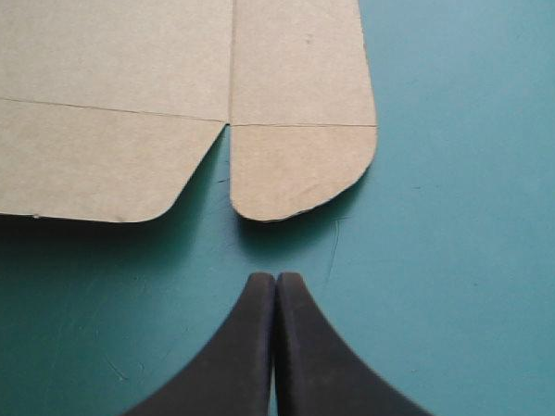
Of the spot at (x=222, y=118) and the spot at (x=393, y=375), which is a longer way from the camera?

the spot at (x=222, y=118)

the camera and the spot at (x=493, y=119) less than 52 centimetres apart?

yes

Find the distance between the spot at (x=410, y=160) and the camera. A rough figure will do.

29 centimetres

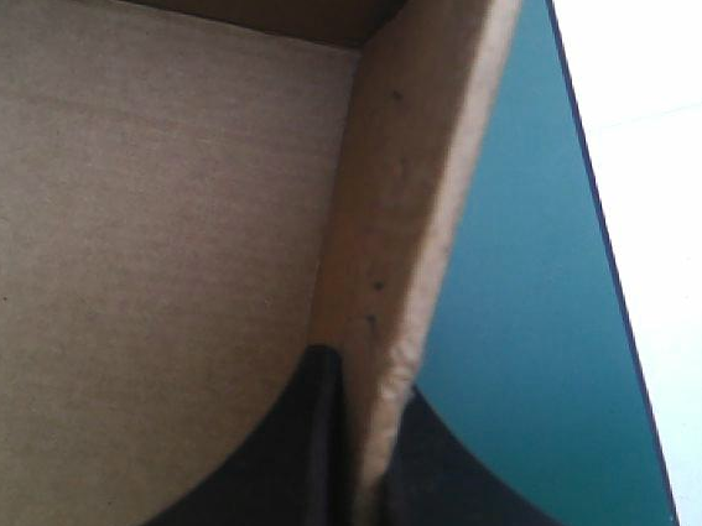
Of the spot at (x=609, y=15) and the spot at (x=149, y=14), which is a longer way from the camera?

the spot at (x=609, y=15)

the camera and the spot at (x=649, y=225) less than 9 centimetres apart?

no

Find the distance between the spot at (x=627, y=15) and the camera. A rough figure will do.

20 centimetres

